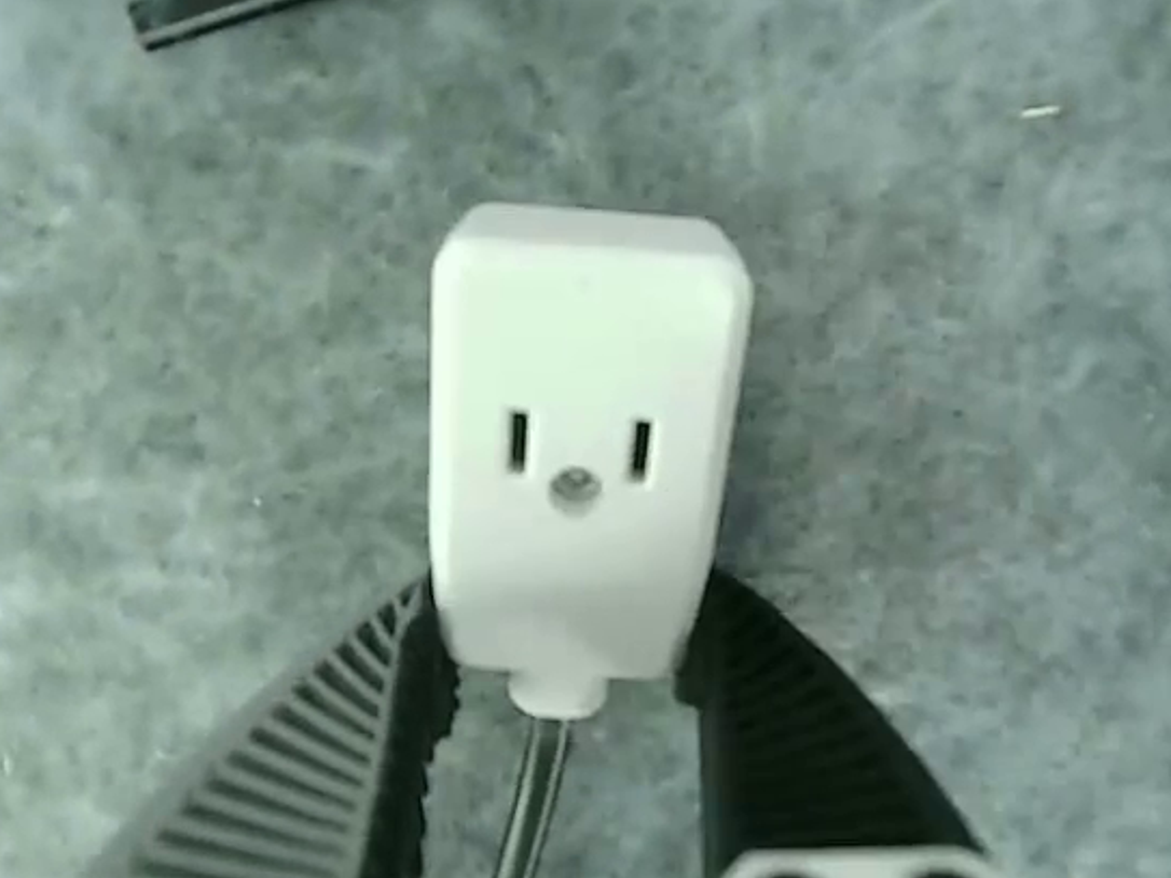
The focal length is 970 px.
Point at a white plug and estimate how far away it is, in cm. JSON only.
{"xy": [589, 331], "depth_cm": 9.3}
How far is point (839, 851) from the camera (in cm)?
8.0
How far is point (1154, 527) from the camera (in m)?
0.12
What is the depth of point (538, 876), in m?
0.13
